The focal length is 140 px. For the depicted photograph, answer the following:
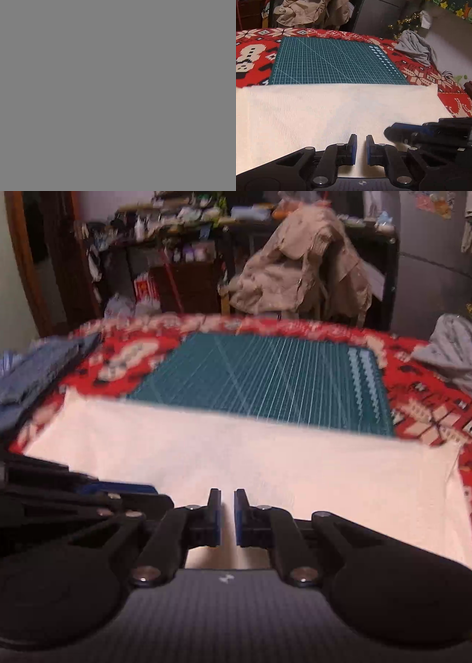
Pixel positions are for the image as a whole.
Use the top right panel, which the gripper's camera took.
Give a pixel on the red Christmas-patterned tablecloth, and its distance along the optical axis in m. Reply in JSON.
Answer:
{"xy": [249, 56], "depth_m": 0.247}

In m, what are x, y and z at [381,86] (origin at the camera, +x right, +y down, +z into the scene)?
(0.049, -0.016, 0.257)

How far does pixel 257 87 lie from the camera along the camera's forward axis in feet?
0.576

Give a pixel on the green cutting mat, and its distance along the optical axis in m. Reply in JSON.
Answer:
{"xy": [333, 62], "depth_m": 0.303}

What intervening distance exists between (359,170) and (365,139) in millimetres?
41

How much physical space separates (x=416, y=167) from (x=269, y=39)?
422 millimetres

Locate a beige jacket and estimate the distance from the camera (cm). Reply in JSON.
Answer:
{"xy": [313, 1], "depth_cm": 79.8}

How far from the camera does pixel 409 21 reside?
50.12 inches

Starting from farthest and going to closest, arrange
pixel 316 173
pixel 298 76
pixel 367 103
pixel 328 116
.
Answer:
pixel 298 76
pixel 367 103
pixel 328 116
pixel 316 173

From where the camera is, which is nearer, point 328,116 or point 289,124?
point 289,124

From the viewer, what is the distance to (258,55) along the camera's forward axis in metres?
0.260

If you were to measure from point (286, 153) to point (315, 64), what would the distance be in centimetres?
19.8

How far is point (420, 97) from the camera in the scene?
266 millimetres

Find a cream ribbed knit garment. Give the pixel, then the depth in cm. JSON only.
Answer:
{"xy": [329, 117], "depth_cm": 17.7}

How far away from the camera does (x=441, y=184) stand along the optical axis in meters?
0.045

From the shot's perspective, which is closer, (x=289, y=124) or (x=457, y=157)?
(x=457, y=157)

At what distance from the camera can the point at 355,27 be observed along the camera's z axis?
4.921 ft

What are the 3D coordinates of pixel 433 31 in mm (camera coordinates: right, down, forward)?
(768, -649, 1150)

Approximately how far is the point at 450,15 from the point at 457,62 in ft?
1.519

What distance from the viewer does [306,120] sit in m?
0.164

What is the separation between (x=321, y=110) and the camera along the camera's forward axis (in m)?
0.181
